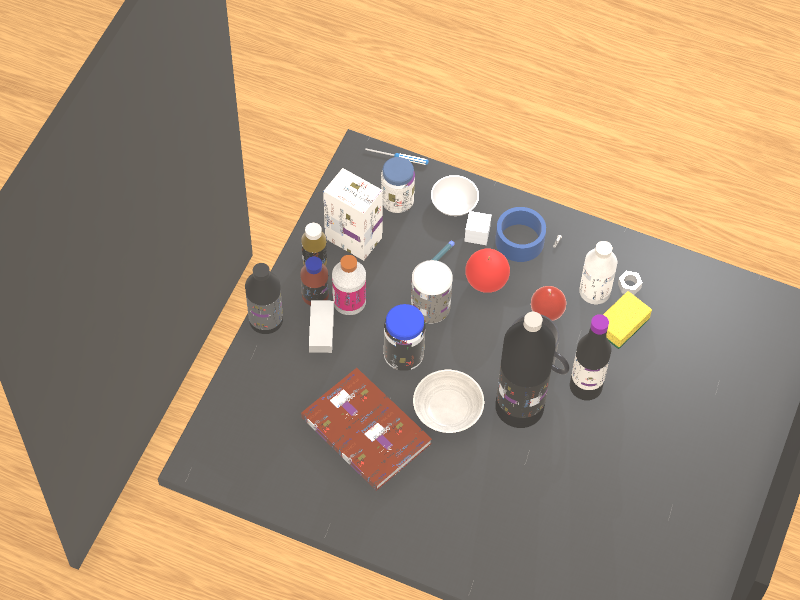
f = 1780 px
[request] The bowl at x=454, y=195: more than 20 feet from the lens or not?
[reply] No
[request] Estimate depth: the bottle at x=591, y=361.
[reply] 10.2 feet
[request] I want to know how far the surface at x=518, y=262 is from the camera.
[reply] 11.0 feet
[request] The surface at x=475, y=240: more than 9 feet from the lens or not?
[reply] Yes
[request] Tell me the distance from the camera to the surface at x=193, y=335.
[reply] 12.8 feet
